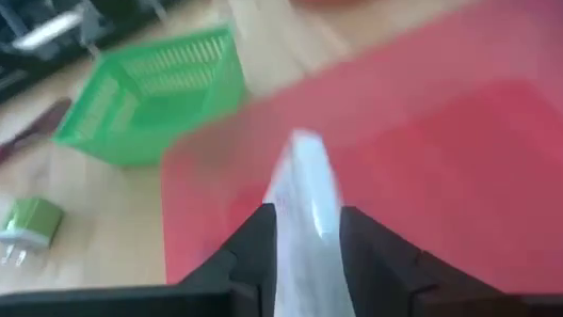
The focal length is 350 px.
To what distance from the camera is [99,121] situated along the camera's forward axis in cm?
33.2

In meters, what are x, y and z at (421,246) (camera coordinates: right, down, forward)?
(0.081, 0.051, 0.197)

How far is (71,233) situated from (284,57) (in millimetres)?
253

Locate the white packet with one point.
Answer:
(305, 185)

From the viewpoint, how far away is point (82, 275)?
0.899 ft

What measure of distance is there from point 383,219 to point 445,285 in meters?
0.157

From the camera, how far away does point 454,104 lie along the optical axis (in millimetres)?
244

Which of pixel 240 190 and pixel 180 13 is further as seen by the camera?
pixel 180 13

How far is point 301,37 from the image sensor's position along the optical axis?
0.350 m

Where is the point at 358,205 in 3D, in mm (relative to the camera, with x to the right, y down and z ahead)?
(51, 31, 225)

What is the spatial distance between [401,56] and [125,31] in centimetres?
41.0

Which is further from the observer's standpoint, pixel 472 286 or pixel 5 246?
pixel 5 246

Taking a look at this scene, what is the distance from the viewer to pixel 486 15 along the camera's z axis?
0.682 feet

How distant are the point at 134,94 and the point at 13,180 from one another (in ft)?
0.565

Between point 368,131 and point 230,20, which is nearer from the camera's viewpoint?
point 368,131

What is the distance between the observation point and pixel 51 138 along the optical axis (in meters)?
0.409

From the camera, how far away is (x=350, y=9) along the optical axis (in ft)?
1.143

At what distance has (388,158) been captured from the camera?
0.237 m
